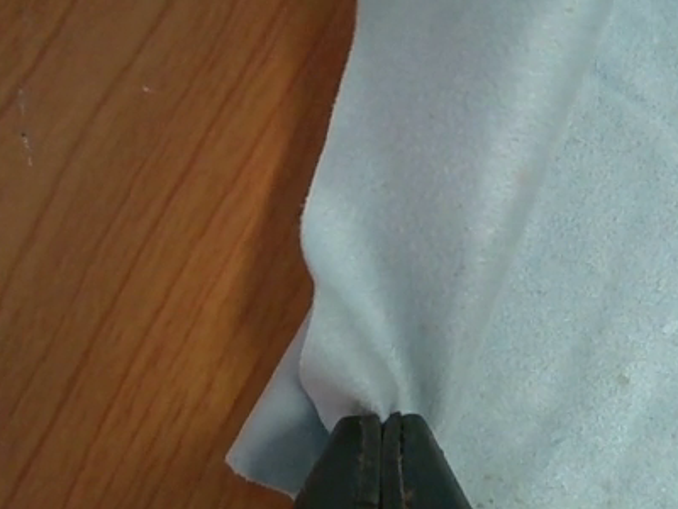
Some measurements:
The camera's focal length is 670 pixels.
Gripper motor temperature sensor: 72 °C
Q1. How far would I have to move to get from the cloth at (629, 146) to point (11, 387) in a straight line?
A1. I get 111mm.

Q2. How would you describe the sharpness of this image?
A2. The image is somewhat soft and lacks fine detail.

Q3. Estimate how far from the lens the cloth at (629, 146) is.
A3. That's 106mm.

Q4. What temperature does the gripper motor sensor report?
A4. The gripper motor sensor reports a temperature of 72 °C.

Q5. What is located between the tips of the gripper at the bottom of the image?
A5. A fold of the pale blue fabric is between the gripper tips.

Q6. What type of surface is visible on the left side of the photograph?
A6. A brown surface with a wood-grain pattern is visible.

